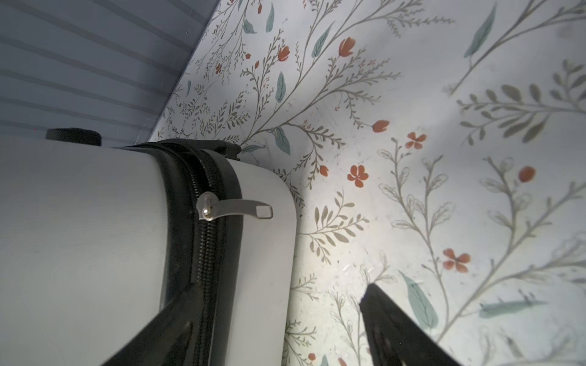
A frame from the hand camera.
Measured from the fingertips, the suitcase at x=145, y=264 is 68 millimetres away.
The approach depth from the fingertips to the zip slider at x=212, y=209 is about 30 millimetres.
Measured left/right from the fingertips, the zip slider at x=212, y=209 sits 36 millimetres left.
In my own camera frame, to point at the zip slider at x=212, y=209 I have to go up.
